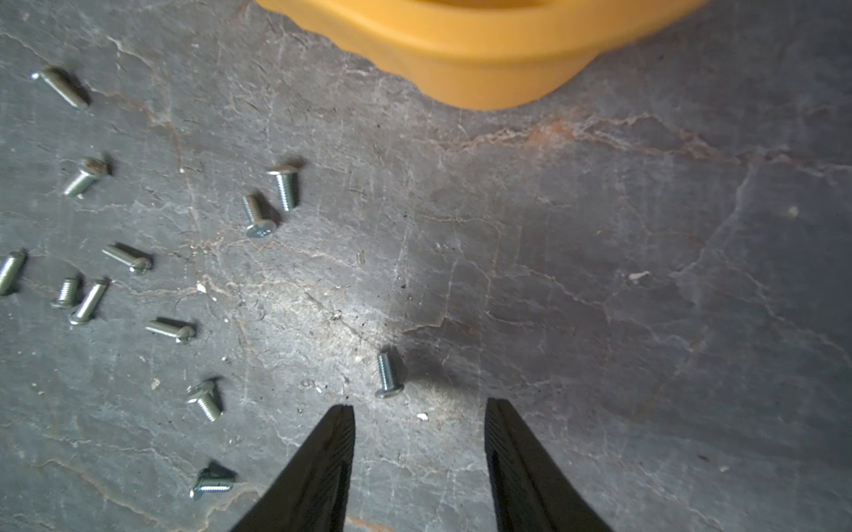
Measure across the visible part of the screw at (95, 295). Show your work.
Physical size ≈ 2.5 cm
Edges: (75, 324), (107, 280)
Size in pixels = √((107 - 75)² + (324 - 280)²) = 54 px
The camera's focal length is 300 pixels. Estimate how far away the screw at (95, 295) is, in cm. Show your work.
Distance from the camera = focal length × physical size / size in pixels = 300 × 2.5 / 54 = 13.9 cm
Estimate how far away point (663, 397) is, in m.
0.108
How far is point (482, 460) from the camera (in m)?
0.122
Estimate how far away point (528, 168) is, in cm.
10.7
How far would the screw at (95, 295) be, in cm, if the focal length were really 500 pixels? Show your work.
Distance from the camera = focal length × physical size / size in pixels = 500 × 2.5 / 54 = 23.1 cm
